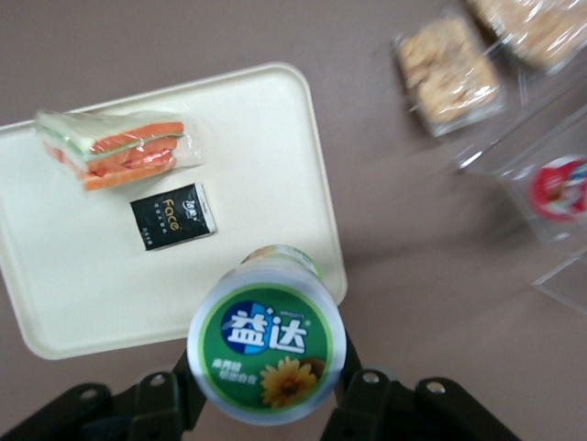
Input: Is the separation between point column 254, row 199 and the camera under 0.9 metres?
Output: Yes
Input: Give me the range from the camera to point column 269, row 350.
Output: 11.7 centimetres
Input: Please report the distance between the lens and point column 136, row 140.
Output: 32.0 centimetres
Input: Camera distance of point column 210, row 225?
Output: 37.2 centimetres
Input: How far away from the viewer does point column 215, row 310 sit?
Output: 11.7 centimetres
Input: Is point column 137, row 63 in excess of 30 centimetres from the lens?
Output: Yes
